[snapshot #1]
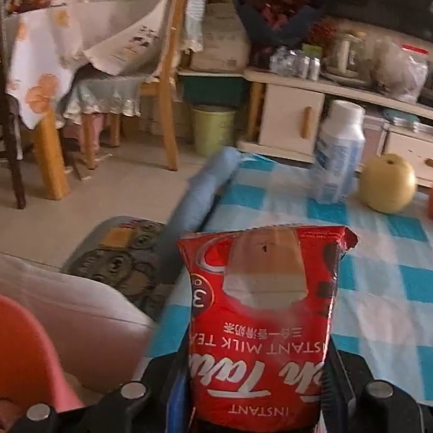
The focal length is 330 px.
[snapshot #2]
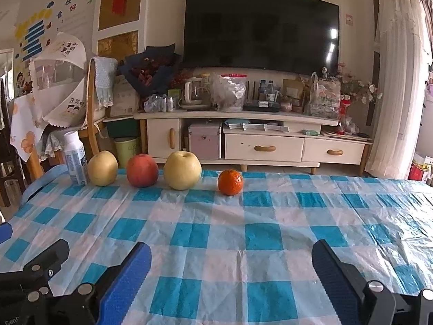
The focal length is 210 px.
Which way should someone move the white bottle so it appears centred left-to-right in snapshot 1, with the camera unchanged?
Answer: Left.
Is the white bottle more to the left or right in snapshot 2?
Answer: Left.
